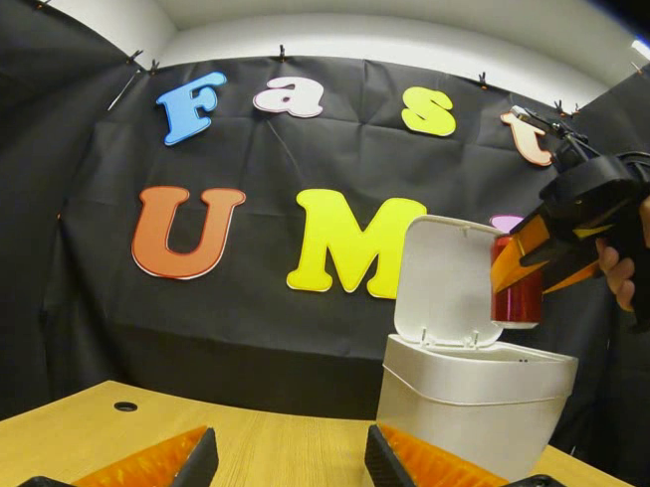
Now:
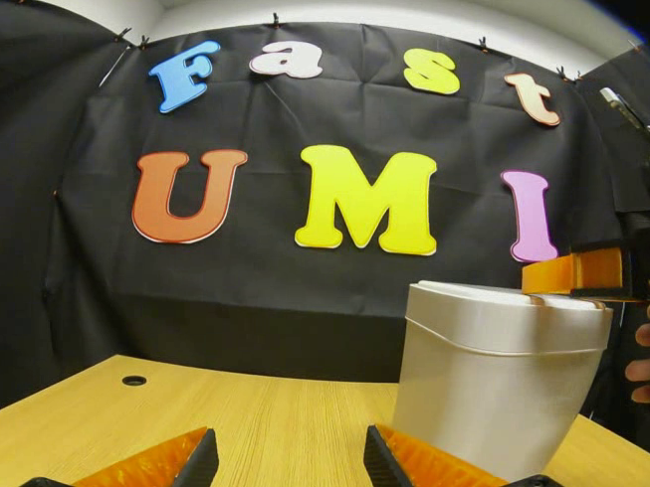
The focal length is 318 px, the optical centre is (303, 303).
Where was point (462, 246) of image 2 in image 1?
hidden
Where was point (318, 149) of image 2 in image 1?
[313, 193]
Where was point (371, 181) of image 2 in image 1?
[363, 227]
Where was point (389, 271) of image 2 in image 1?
[376, 316]
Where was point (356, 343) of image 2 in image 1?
[341, 381]
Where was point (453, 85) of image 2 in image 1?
[449, 127]
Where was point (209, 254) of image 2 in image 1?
[204, 292]
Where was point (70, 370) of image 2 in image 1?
[63, 393]
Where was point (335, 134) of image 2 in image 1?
[331, 178]
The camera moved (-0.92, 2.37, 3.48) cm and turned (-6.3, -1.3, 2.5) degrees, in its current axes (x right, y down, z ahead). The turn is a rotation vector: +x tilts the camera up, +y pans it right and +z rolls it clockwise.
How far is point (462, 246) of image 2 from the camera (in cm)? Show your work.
In image 1: hidden, so can't triangulate
Depth ≈ 73.4 cm
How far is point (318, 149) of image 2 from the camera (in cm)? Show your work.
In image 1: (313, 193)
Lens distortion: too large to triangulate
Depth ≈ 70.3 cm
